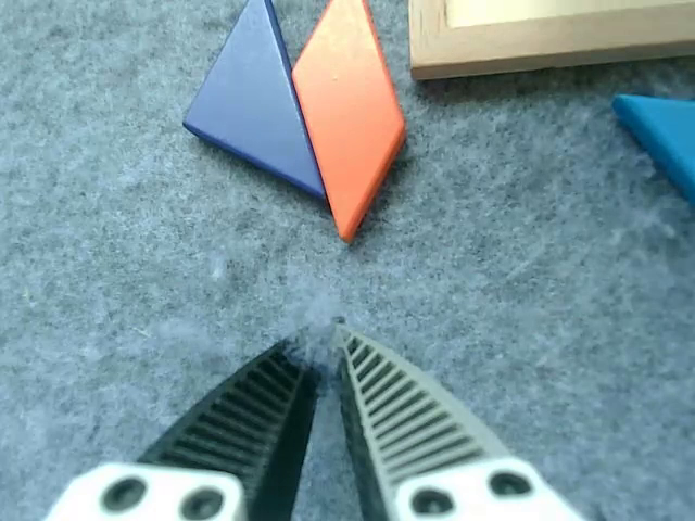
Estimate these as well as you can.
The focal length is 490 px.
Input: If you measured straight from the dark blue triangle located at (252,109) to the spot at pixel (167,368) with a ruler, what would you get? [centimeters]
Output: About 7.9 cm.
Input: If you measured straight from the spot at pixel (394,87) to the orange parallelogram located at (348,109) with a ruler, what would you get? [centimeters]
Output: About 1.8 cm.
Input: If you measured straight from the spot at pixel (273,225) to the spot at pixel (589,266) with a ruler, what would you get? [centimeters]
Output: About 8.7 cm.
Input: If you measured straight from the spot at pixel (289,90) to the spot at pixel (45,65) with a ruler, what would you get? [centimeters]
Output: About 8.7 cm.
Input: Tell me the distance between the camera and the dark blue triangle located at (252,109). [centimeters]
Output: About 13.6 cm.
